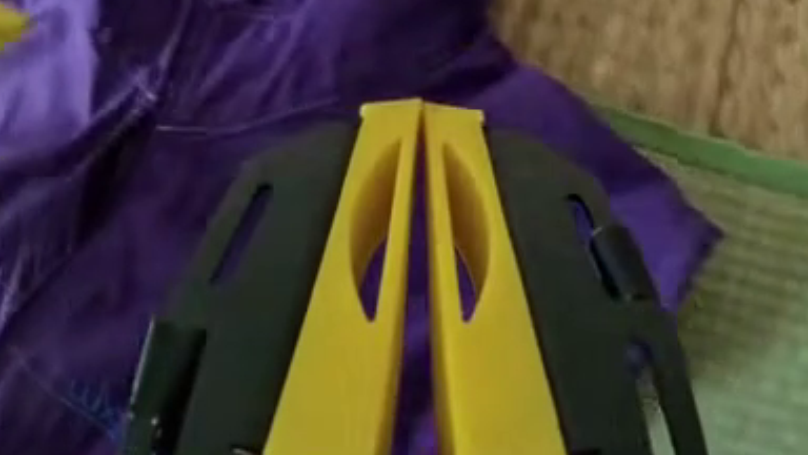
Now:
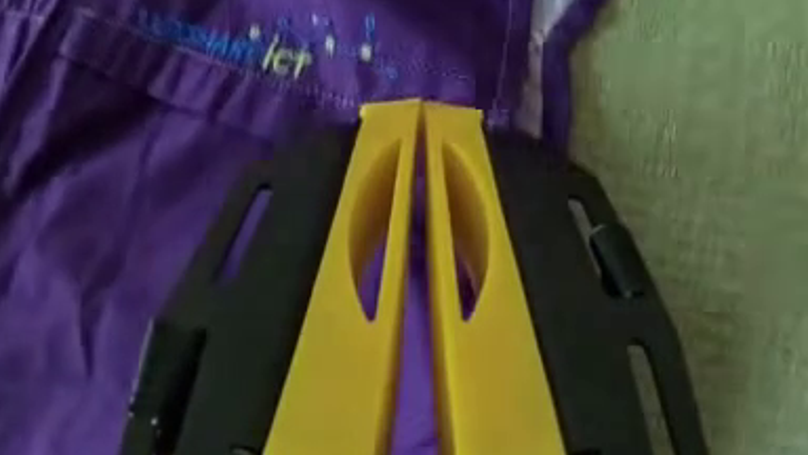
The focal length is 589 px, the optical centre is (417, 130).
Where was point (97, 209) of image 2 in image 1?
out of view
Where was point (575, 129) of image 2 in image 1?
out of view
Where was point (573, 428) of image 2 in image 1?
on the gripper
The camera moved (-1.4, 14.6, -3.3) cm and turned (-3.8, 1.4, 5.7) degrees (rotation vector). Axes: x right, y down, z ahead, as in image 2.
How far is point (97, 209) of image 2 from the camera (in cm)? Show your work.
Match in image 1: out of view, so can't triangulate
Depth ≈ 25.1 cm
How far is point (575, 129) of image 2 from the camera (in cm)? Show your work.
Match in image 1: out of view, so can't triangulate
Depth ≈ 21.7 cm
